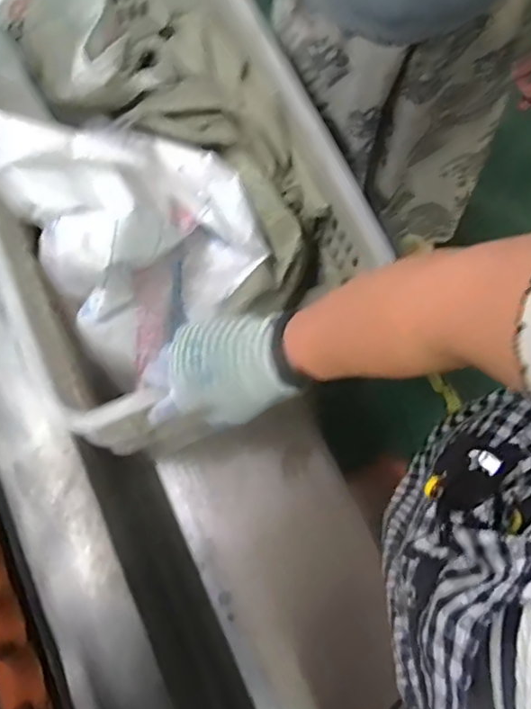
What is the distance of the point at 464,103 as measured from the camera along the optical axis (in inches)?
41.84

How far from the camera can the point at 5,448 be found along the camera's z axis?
0.65 meters

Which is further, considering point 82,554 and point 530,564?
point 82,554

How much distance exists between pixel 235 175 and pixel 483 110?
2.363 ft

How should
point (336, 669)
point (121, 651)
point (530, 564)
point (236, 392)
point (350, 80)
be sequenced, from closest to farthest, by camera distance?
1. point (530, 564)
2. point (236, 392)
3. point (121, 651)
4. point (336, 669)
5. point (350, 80)

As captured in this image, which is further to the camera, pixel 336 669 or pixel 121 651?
pixel 336 669

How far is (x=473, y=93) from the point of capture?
1.04m

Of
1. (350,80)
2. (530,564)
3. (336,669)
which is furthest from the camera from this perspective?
(350,80)

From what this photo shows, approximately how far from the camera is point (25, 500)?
634mm

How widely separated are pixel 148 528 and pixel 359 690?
34.3 cm

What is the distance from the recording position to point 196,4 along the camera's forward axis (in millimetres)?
774

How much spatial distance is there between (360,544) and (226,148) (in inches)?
20.99

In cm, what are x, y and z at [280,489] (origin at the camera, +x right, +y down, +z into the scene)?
(2.0, 18.8, 82.6)

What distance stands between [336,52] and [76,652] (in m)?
0.86

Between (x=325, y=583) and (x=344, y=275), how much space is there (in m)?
0.41

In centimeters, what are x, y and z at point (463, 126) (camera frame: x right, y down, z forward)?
(38.1, -43.8, 116.8)

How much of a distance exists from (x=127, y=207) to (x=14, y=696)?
0.47 metres

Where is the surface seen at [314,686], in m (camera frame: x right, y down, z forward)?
(0.063, 0.425, 0.762)

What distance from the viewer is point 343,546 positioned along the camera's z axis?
80.7 centimetres

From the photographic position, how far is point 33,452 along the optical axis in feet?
2.17

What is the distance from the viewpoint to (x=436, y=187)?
1370 mm

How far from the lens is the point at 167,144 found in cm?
61.2

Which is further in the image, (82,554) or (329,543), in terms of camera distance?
(329,543)
